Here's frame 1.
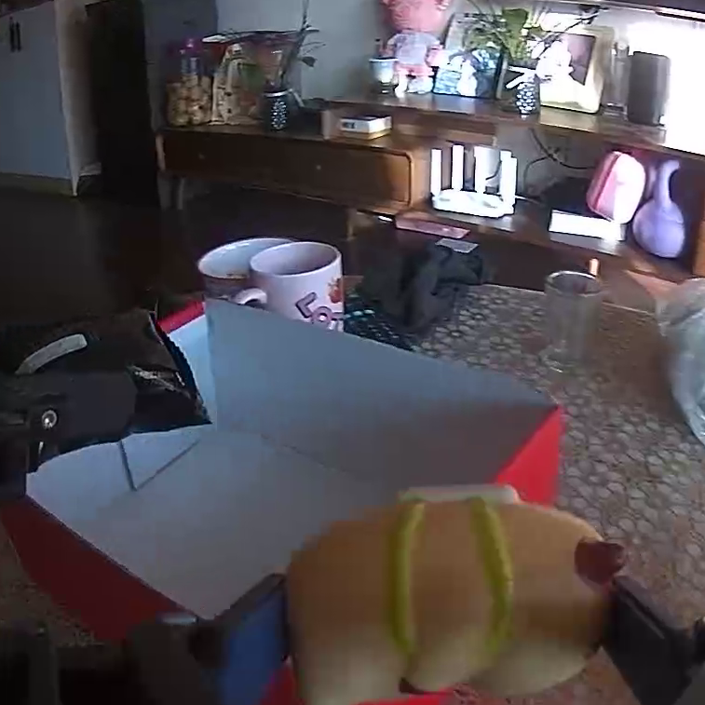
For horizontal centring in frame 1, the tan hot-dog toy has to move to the left.
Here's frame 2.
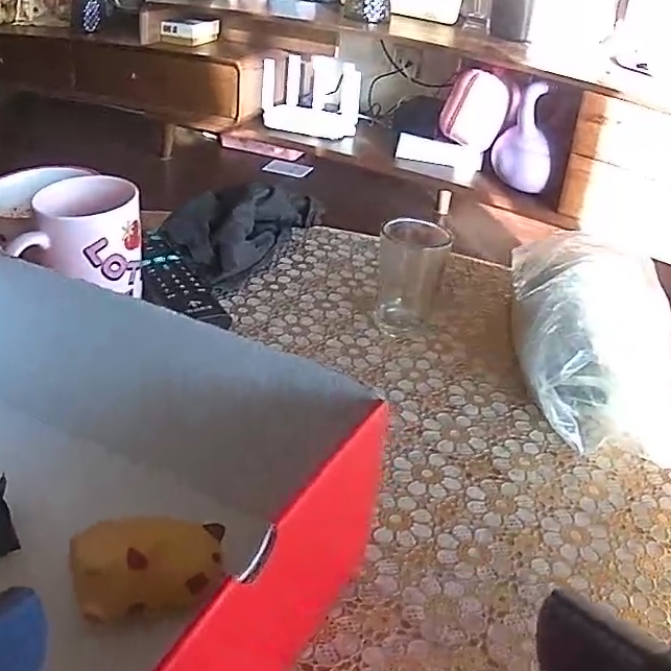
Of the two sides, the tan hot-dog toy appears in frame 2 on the left.
